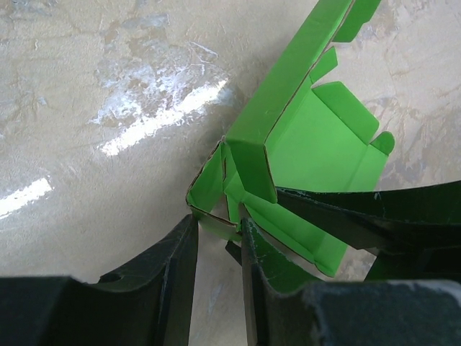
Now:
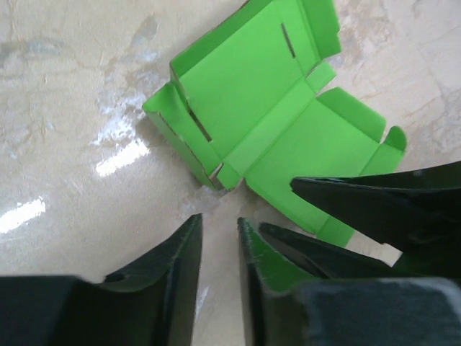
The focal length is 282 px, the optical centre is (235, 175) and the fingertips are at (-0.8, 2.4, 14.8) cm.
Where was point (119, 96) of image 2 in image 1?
[122, 67]
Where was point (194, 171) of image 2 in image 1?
[204, 155]
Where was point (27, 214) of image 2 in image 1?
[18, 202]
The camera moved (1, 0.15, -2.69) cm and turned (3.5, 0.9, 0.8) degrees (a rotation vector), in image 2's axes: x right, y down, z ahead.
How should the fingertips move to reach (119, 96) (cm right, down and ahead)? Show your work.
In image 1: (122, 67)
Lens distortion: small
Corrected for the turn = (122, 67) rotated by (-3.5, -0.9, -0.8) degrees = (118, 87)
Shift in y = 87 - 96 = -9 px, too small to triangulate
Depth by eye ≈ 21.7 cm
Right of the camera = (x - centre x) × depth / focal length = (119 - 235) × 21.7 / 282 = -8.9 cm
Down from the camera = (y - centre y) × depth / focal length = (96 - 175) × 21.7 / 282 = -6.1 cm
Offset = (right, down, depth) - fingertips = (-8.9, -6.1, 21.7) - (-0.8, 2.4, 14.8) = (-8.1, -8.5, 6.9) cm
Is that point where the fingertips would close? no
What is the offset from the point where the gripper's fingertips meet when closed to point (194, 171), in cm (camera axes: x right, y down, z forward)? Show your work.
In image 1: (204, 155)
Lens distortion: small
Corrected for the turn = (204, 155) rotated by (-3.5, -0.9, -0.8) degrees = (199, 173)
Shift in x = 199 - 194 = 5 px, too small to triangulate
Depth by eye ≈ 22.5 cm
Right of the camera = (x - centre x) × depth / focal length = (194 - 235) × 22.5 / 282 = -3.3 cm
Down from the camera = (y - centre y) × depth / focal length = (171 - 175) × 22.5 / 282 = -0.3 cm
Offset = (right, down, depth) - fingertips = (-3.3, -0.3, 22.5) - (-0.8, 2.4, 14.8) = (-2.5, -2.7, 7.7) cm
Is that point where the fingertips would close? no
